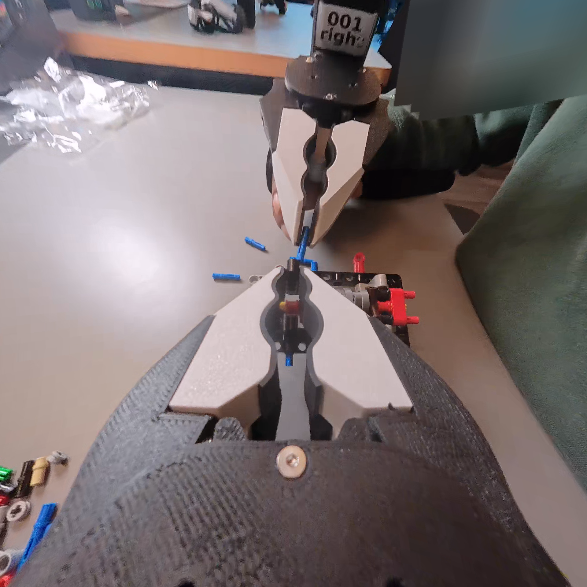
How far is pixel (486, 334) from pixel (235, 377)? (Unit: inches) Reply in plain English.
Pixel (235, 377) lies at a distance from pixel (486, 334) of about 9.2 in.
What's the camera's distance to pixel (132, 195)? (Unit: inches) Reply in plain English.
The distance between the lens and pixel (132, 195) is 11.3 in.
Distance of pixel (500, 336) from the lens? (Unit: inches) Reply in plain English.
In camera coordinates, pixel (500, 336) has a depth of 7.8 in.
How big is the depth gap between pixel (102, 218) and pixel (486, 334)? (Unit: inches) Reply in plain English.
The camera's distance to pixel (102, 218) is greater than its distance to pixel (486, 334) by 1.9 in.
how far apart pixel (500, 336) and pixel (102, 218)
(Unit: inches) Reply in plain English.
A straight line from pixel (500, 336) to pixel (102, 218) would be 15.4 in long.
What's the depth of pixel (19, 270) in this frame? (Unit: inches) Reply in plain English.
From the lens, pixel (19, 270) is about 8.4 in away.
